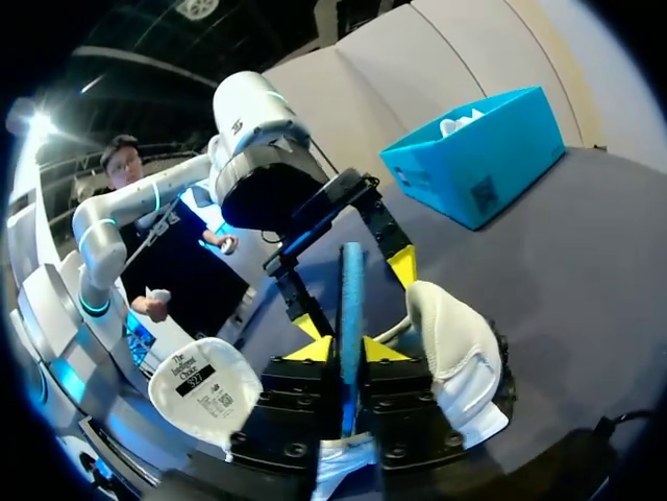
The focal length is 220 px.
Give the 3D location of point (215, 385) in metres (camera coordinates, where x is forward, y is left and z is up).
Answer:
(0.119, 0.098, -0.095)

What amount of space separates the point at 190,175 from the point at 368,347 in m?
0.694

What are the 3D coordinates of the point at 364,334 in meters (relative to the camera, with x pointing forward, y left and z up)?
(0.277, -0.021, -0.103)

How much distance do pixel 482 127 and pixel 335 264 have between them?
0.424 meters

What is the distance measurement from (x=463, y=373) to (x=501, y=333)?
0.378 ft

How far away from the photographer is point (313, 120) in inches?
52.98

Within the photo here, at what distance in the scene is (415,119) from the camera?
4.875 ft

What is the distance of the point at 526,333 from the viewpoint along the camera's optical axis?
13.4 cm

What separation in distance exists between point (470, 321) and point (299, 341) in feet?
1.062

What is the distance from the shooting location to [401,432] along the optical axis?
0.160 feet

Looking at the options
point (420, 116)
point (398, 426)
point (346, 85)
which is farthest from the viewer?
point (420, 116)

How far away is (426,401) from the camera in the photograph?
2.46 inches

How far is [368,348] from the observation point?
9.9 centimetres

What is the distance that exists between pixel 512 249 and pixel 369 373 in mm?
238

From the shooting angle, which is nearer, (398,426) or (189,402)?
(398,426)

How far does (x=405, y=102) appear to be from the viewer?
1419 mm

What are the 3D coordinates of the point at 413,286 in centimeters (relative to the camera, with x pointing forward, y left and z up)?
(10.6, -3.3, -1.5)

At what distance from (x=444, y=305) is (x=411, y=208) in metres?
0.450

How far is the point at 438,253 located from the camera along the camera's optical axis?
308mm

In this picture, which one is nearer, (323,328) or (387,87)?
(323,328)

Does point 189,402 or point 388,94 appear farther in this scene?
point 388,94

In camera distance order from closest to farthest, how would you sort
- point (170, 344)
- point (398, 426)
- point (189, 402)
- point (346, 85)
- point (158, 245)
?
1. point (398, 426)
2. point (189, 402)
3. point (158, 245)
4. point (346, 85)
5. point (170, 344)

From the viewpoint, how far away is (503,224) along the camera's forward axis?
0.818 feet
